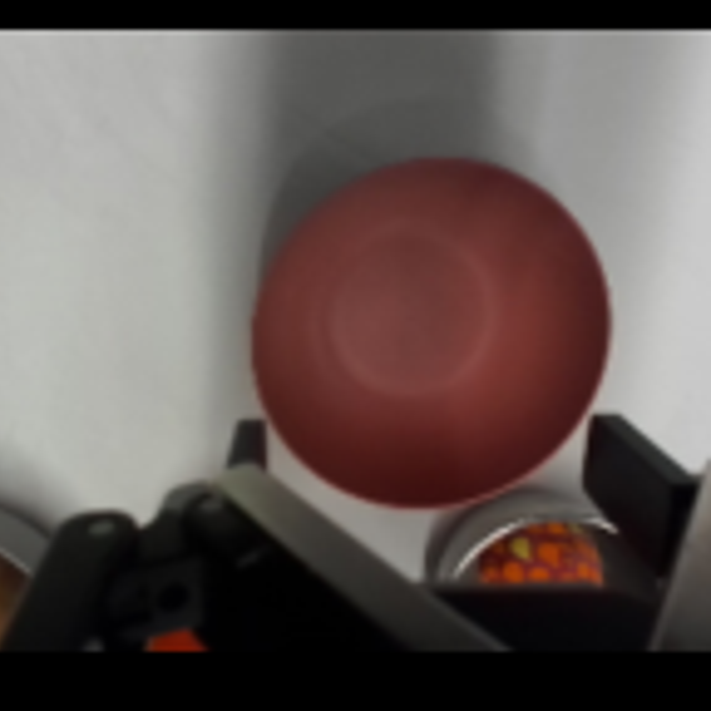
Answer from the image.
> Along the viewing direction, how far away is the spot at (274, 81)?
(A) 14.6 cm
(B) 30.8 cm
(C) 65.0 cm
(D) 6.9 cm
B
> Along the viewing direction, how far away is the spot at (471, 239)?
(A) 74.5 cm
(B) 49.6 cm
(C) 33.0 cm
C
> Along the viewing direction, how far away is the spot at (22, 555)?
(A) 53.5 cm
(B) 17.6 cm
(C) 30.7 cm
C
> Along the viewing direction, how far away is the spot at (491, 387)?
(A) 18.0 cm
(B) 35.3 cm
B
> Along the viewing direction, how far away is the spot at (664, 150)?
(A) 62.4 cm
(B) 18.7 cm
(C) 10.2 cm
(D) 34.2 cm
D
> Along the viewing direction, how far away is the spot at (461, 466)?
(A) 51.4 cm
(B) 33.5 cm
(C) 21.9 cm
(D) 78.7 cm
B
